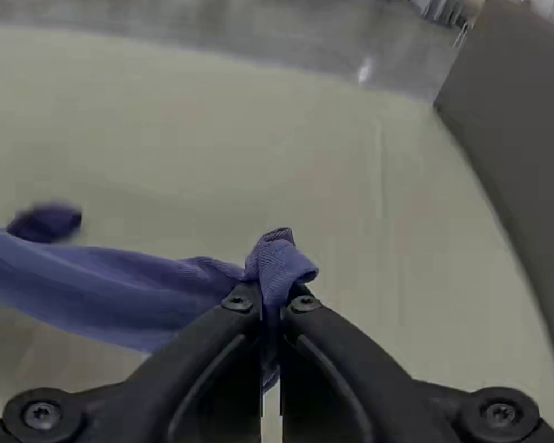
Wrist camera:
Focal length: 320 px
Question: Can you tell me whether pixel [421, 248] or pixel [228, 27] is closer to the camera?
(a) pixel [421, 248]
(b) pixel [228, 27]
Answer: (a)

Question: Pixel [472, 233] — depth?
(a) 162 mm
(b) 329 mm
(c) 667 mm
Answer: (c)

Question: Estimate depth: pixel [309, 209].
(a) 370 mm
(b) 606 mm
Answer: (b)

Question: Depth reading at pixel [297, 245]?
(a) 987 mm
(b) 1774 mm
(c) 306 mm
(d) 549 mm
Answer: (d)

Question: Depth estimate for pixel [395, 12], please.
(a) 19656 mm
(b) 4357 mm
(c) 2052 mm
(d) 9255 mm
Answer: (b)

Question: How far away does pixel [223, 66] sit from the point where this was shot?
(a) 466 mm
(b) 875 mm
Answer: (b)

